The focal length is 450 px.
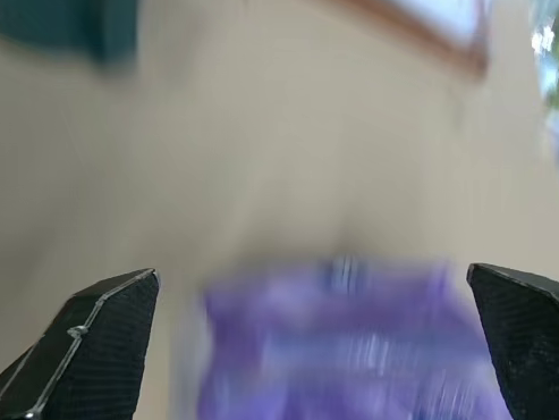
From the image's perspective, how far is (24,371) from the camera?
6.0 cm

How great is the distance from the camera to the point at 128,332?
8.3cm

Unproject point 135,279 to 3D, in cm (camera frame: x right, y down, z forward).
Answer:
(-2.9, 1.4, 9.0)

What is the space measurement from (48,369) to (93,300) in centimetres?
1.6

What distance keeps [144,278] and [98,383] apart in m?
0.03

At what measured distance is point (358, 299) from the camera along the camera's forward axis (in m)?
0.15

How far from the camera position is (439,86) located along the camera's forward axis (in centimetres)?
35.1

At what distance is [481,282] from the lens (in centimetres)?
9.8

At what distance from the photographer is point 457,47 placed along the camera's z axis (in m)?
0.38

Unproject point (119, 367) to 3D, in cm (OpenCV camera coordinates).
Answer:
(-2.8, 2.8, 7.7)

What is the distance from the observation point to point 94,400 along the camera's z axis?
67 mm

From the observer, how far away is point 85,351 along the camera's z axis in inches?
2.57

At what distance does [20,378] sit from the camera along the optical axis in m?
0.06

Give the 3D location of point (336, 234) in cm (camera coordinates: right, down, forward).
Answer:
(2.8, 1.2, 22.0)
